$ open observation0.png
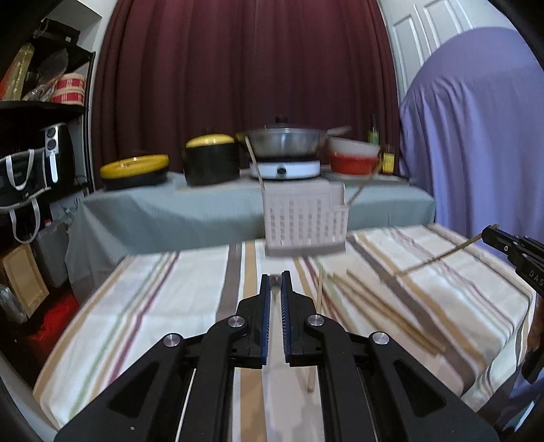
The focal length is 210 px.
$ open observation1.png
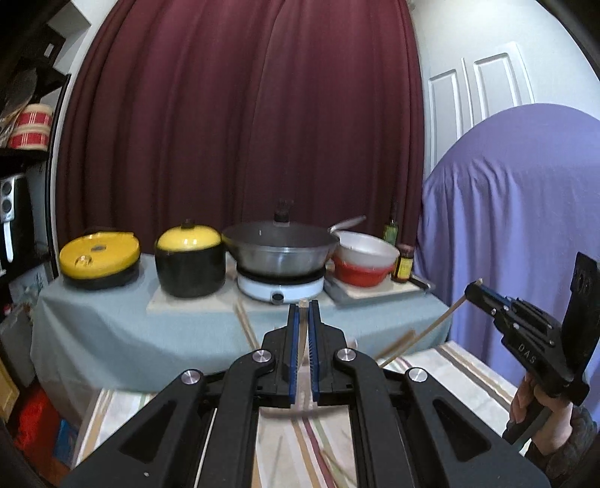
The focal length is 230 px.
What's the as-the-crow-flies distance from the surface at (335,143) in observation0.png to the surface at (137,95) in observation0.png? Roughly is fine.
Approx. 106 cm.

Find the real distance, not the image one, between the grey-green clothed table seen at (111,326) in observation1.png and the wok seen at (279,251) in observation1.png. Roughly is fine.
Approx. 46 cm.

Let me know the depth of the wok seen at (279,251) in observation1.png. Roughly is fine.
Approx. 50 cm.

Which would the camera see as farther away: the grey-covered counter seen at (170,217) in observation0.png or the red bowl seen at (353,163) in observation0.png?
The red bowl.

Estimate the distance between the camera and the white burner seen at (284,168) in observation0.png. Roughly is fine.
Approx. 61 cm.

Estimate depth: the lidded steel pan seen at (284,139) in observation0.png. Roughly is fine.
Approx. 57 cm.

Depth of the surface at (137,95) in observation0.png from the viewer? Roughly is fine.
Approx. 78 cm.

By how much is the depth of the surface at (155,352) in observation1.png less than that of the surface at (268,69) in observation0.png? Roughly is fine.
42 cm.

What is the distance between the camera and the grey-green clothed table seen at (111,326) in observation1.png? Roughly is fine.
Approx. 39 cm.

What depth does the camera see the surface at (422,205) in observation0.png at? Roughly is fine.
Approx. 63 cm.

